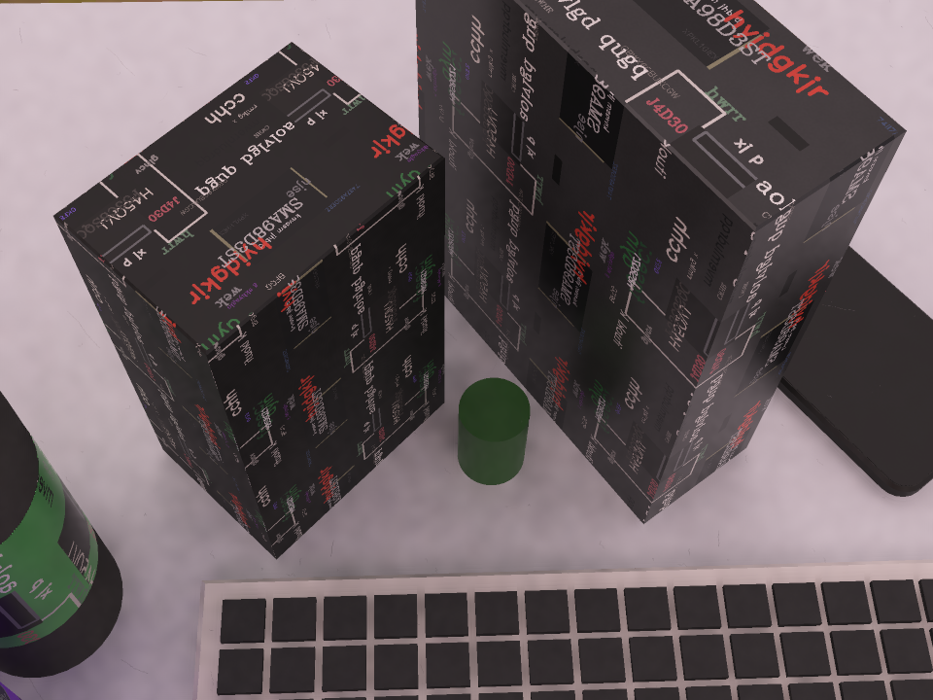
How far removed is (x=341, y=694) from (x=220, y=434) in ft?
0.37

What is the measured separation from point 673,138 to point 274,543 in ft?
0.77

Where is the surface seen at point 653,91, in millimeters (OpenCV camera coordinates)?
(52, -72, 341)

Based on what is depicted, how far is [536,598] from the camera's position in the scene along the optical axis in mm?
464

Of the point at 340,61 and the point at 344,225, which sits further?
the point at 340,61

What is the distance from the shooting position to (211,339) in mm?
345

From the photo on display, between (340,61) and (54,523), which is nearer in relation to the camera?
(54,523)

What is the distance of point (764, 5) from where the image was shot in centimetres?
64.2

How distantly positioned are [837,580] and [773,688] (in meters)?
0.05

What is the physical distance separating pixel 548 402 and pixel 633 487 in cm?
5.3

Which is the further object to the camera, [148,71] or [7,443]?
[148,71]

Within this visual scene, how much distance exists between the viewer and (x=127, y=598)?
0.48 m

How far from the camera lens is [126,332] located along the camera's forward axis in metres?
0.40

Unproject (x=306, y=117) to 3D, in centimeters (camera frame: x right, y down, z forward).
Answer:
(-5.0, -7.3, 38.5)

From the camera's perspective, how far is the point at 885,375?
1.720 feet

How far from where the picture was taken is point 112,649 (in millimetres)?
469

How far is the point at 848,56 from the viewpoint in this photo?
2.050 feet
